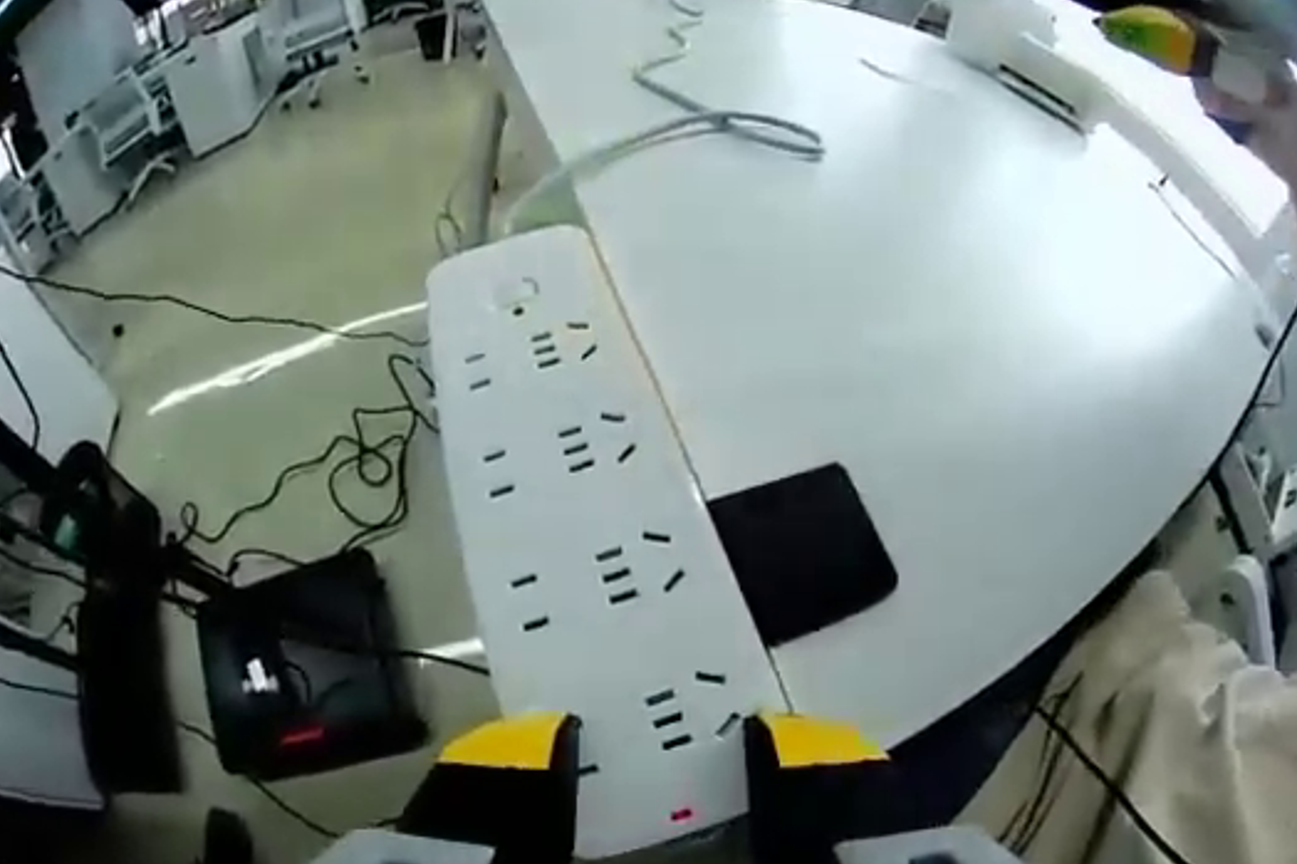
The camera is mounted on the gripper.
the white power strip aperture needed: 7.3cm.
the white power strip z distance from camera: 14.9cm.
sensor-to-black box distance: 72.1cm.
